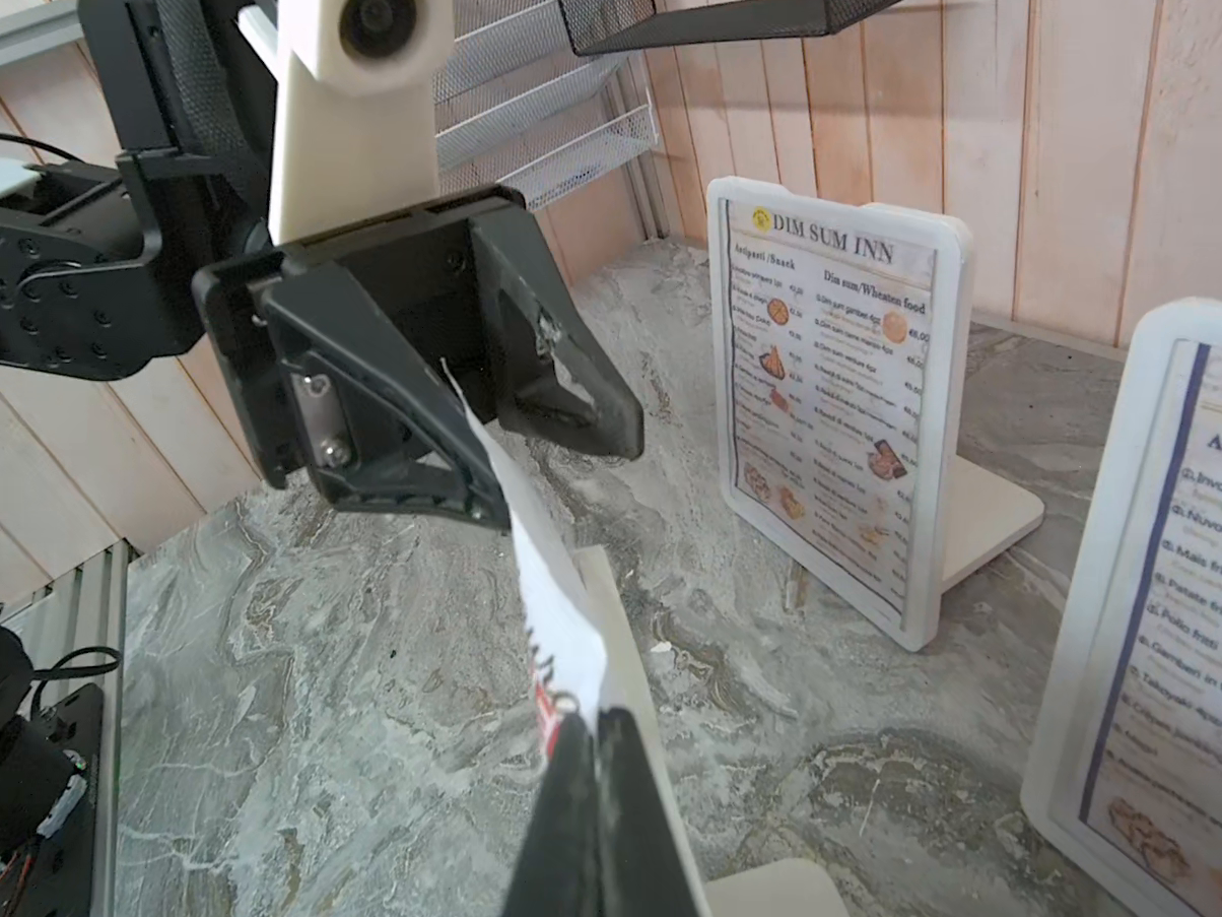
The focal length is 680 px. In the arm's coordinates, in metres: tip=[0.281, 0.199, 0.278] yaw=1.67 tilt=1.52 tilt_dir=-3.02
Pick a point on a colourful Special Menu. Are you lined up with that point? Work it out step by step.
Colourful Special Menu: pixel (827, 289)
Going straight down, the gripper lands at: (607, 752)
Error right in the image ≈ 0.087 m
Error up in the image ≈ 0.248 m
Image right, in the arm's axes = (cos(yaw), sin(yaw)) = (cos(1.67), sin(1.67)) = (-0.099, 0.995)
Image up, in the arm's axes = (-sin(yaw), cos(yaw)) = (-0.995, -0.099)
Move = error right × image right + error up × image up = 0.087 × (-0.099, 0.995) + 0.248 × (-0.995, -0.099) = (-0.255, 0.062) m
Goal = tip + move = (0.281, 0.199) + (-0.255, 0.062) = (0.026, 0.261) m
Length of the move = √((-0.255)² + 0.062²) = 0.262 m
Lined up (within 0.02 m)? 0.262 ≥ 0.02, so no
